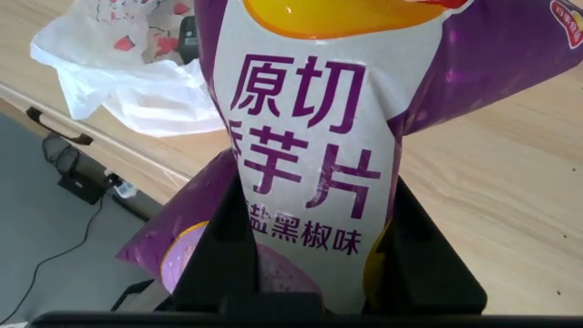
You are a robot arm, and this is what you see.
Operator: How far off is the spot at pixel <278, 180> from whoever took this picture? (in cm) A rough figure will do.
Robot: 7
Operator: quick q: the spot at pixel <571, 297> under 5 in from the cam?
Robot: no
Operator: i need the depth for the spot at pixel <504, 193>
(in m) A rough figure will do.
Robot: 0.34
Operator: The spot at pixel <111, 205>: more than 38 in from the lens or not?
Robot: yes
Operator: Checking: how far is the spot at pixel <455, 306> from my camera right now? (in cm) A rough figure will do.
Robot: 6
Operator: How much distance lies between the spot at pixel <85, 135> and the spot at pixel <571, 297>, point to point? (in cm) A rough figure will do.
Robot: 58
